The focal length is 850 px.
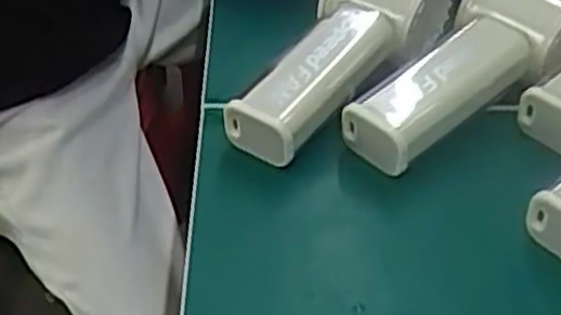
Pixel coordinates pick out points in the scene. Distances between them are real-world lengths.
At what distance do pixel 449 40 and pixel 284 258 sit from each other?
0.157m

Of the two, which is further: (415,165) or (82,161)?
(82,161)

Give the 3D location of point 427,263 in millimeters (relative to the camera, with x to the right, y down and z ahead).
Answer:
(65, 47, 380)

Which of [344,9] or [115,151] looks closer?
[344,9]

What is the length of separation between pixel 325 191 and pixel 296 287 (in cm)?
6.9

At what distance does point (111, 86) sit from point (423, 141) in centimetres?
49.5

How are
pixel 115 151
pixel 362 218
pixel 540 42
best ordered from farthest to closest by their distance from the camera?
1. pixel 115 151
2. pixel 540 42
3. pixel 362 218

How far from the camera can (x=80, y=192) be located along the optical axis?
78.1 centimetres

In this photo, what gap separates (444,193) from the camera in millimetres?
418

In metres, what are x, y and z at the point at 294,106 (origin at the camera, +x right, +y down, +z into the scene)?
(0.006, -0.025, 0.412)

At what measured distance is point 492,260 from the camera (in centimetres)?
38.3

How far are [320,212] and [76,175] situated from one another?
1.429 ft

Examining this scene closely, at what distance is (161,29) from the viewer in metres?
0.994

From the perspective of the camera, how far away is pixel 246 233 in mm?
380

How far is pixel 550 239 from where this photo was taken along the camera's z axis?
0.376 metres

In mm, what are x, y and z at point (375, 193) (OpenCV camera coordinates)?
(46, 17, 415)

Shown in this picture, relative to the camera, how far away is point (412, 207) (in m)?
0.408

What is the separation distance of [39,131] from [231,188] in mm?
419

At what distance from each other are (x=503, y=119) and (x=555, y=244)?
9.5 centimetres

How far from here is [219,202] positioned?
0.395 meters

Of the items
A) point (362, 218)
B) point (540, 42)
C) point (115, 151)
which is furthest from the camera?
point (115, 151)

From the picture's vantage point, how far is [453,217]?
1.315ft

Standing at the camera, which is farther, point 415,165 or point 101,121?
point 101,121
